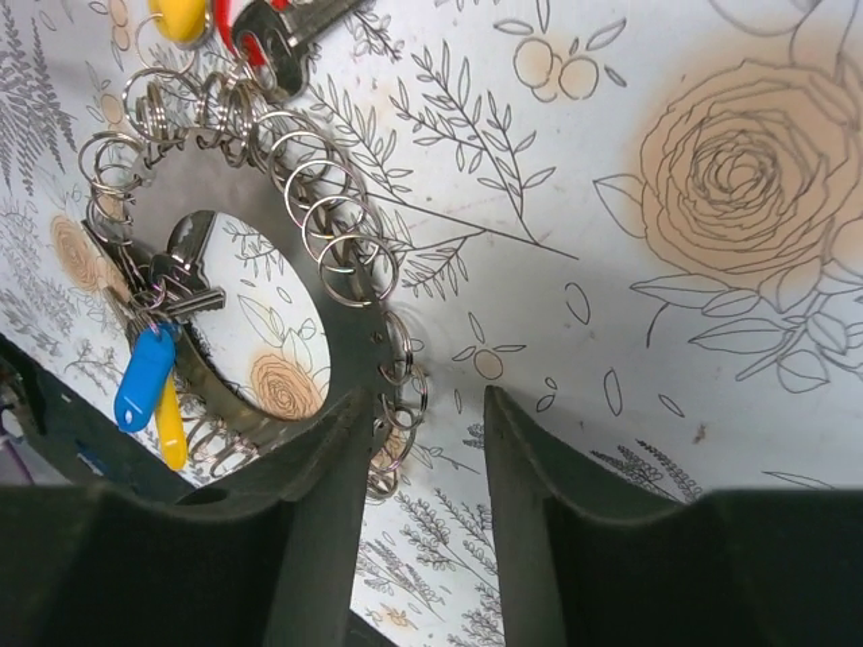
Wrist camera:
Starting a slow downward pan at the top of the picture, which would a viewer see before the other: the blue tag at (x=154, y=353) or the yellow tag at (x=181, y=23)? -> the yellow tag
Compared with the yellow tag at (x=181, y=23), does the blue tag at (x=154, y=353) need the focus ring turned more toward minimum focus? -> no
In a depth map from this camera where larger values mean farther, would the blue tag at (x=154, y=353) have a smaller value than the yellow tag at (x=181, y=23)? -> no
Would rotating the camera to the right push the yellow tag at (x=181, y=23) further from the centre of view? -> yes
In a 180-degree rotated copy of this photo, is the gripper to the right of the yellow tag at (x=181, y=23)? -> no
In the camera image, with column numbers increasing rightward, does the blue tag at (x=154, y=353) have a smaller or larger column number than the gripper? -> smaller
